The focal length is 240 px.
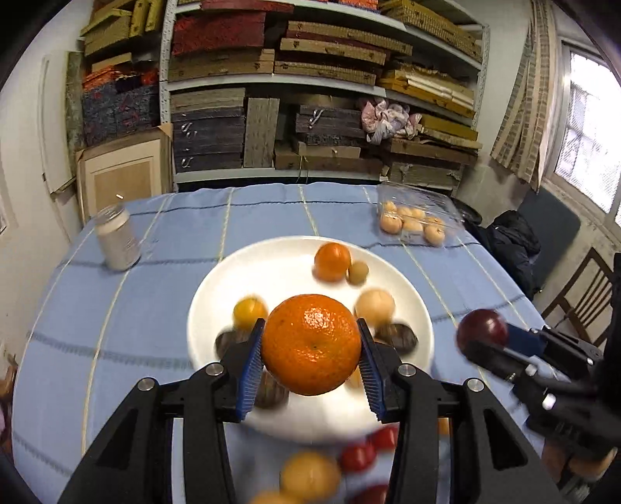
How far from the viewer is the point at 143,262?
0.309 metres

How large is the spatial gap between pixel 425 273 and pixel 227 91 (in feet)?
3.920

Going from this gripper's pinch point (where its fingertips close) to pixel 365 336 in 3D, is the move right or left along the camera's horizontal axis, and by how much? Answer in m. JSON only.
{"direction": "right", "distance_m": 0.024}

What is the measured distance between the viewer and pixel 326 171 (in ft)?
4.097

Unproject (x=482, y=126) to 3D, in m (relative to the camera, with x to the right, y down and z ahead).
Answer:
(1.196, -0.964, 1.148)

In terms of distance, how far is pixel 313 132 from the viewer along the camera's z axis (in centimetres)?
111.9

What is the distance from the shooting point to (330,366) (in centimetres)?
8.7

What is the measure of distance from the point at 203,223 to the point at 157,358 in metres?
0.262

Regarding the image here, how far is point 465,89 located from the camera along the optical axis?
0.992 m

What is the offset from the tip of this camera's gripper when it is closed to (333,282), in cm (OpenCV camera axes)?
(2.8, -1.1, 18.1)

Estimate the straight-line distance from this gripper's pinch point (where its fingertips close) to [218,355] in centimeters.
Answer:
11.4

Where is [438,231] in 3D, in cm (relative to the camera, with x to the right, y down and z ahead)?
(24.7, -6.3, 41.7)

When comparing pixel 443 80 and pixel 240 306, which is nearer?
pixel 240 306

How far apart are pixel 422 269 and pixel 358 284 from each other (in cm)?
13.2

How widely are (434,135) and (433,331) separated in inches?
50.96

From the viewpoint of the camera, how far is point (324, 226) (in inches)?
16.82

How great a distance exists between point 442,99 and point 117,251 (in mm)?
1607

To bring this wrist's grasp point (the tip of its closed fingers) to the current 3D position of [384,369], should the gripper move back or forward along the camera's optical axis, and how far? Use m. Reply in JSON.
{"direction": "back", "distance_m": 0.051}

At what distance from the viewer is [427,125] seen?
1093mm

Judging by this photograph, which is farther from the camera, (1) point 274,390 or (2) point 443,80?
(2) point 443,80

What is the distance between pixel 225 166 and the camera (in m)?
1.162

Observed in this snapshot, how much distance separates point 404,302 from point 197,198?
453mm

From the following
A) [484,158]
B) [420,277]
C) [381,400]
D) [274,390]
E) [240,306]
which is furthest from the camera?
[484,158]

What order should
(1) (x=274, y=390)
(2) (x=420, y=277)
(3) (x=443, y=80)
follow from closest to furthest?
(1) (x=274, y=390)
(2) (x=420, y=277)
(3) (x=443, y=80)

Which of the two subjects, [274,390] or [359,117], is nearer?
[274,390]

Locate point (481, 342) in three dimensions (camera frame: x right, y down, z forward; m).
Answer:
(0.103, 0.048, 0.112)

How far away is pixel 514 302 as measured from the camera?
0.314m
